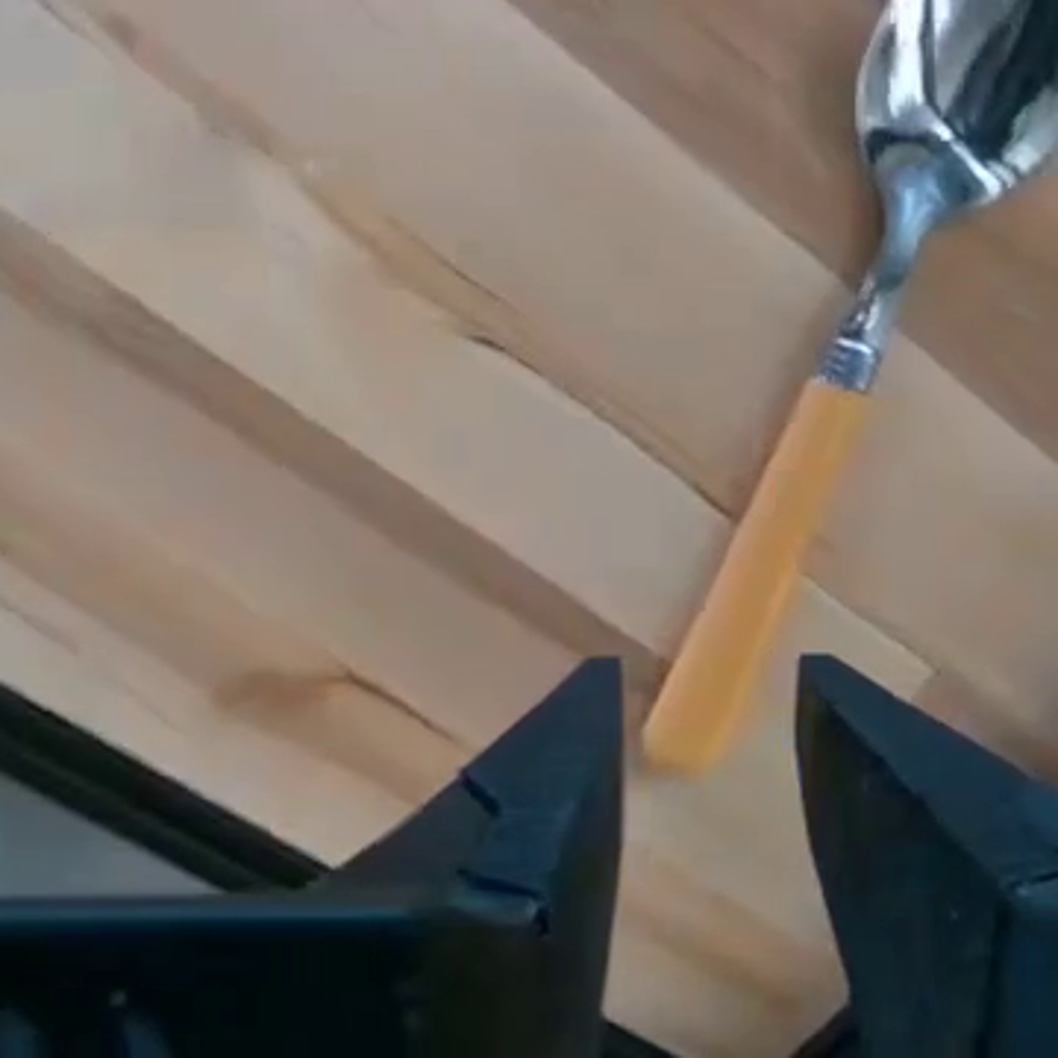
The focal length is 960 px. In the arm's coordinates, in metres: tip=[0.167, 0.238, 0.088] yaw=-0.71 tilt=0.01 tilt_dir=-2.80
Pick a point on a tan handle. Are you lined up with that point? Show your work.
Tan handle: pixel (706, 700)
Where the gripper would land: (684, 449)
Offset right in the image ~ 0.006 m
Offset up in the image ~ -0.058 m
Image right, in the arm's axes = (cos(yaw), sin(yaw)) = (cos(-0.71), sin(-0.71)) = (0.758, -0.652)
Image up, in the arm's axes = (-sin(yaw), cos(yaw)) = (0.652, 0.758)
Move = offset right * image right + offset up * image up = 0.006 * (0.758, -0.652) + (-0.058) * (0.652, 0.758) = (-0.033, -0.048) m
Goal = tip + move = (0.167, 0.238) + (-0.033, -0.048) = (0.134, 0.190) m
Length of the move = sqrt((-0.033)**2 + (-0.048)**2) = 0.058 m
Lined up (within 0.02 m)? 0.058 >= 0.02, so no
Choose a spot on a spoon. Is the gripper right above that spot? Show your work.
Spoon: pixel (980, 69)
Where the gripper would land: (684, 449)
Offset right in the image ~ 0.053 m
Offset up in the image ~ 0.073 m
Image right, in the arm's axes = (cos(yaw), sin(yaw)) = (cos(-0.71), sin(-0.71)) = (0.758, -0.652)
Image up, in the arm's axes = (-sin(yaw), cos(yaw)) = (0.652, 0.758)
Move = offset right * image right + offset up * image up = 0.053 * (0.758, -0.652) + 0.073 * (0.652, 0.758) = (0.088, 0.021) m
Goal = tip + move = (0.167, 0.238) + (0.088, 0.021) = (0.255, 0.259) m
Length of the move = sqrt(0.088**2 + 0.021**2) = 0.090 m
Lined up (within 0.02 m)? 0.090 >= 0.02, so no
